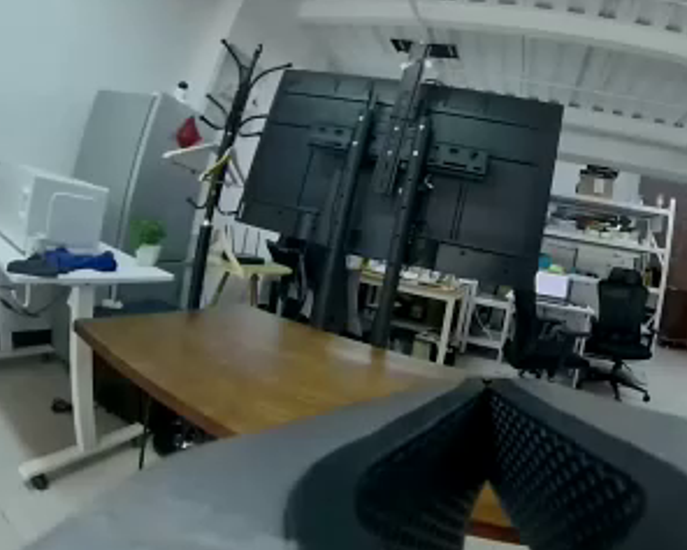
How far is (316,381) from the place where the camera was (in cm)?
80.6

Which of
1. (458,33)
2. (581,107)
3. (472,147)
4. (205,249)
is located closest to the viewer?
(472,147)

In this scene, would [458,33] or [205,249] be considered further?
[458,33]

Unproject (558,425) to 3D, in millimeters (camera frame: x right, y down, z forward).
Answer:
(50, 40, 75)

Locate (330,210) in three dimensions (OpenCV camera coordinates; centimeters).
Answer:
(-5.2, -23.4, 130.7)

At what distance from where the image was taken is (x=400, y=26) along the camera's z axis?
8.332ft

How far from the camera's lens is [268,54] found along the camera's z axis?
8.801ft

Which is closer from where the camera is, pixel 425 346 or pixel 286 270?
pixel 286 270

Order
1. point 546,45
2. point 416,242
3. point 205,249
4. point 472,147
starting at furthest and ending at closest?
point 546,45, point 205,249, point 416,242, point 472,147

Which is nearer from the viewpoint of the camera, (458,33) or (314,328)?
(314,328)

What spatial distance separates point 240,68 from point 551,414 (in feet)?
5.557

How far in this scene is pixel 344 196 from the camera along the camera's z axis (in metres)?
1.159

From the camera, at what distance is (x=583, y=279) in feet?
9.319

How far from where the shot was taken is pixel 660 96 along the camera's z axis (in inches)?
80.65

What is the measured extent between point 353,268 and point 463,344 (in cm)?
190.9

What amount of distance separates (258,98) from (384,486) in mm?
3185

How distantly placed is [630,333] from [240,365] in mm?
3185

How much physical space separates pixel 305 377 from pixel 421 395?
75.1cm

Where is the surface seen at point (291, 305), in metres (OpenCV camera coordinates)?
(-0.458, 0.265, 3.263)

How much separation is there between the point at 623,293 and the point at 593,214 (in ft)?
3.006

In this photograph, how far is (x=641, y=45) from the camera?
4.648 feet

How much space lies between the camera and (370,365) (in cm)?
95.2

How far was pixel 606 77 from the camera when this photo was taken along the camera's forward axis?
216.8 centimetres
